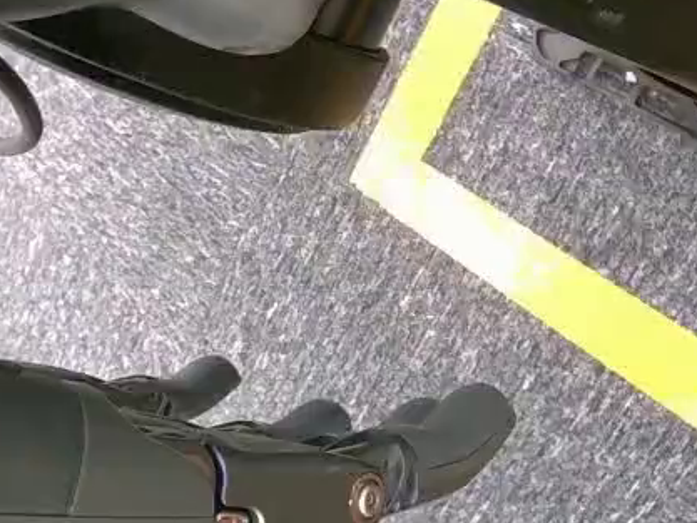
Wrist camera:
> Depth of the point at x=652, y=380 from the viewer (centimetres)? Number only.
39.2
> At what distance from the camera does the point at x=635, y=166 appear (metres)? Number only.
0.391
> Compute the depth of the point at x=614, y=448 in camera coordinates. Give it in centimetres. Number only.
40.2
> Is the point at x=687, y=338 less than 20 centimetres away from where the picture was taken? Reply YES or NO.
NO
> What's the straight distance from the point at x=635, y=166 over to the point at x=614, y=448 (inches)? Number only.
6.0
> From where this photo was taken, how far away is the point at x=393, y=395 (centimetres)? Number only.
46.0
